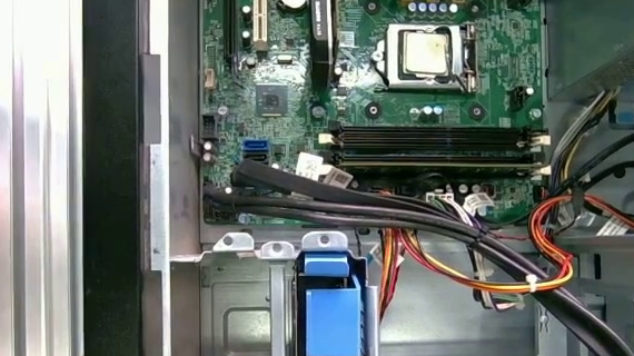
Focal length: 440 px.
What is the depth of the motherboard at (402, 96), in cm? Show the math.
Actual size ≈ 24.3 cm
Endpoints: (201, 96), (542, 96)
Size in the image = 542 - 201 = 341 px
Distance = focal length · actual size / size in the image = 440 · 24.3 / 341 = 31.4 cm
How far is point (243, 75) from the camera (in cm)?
30.3
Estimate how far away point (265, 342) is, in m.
0.32
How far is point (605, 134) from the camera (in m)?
0.33
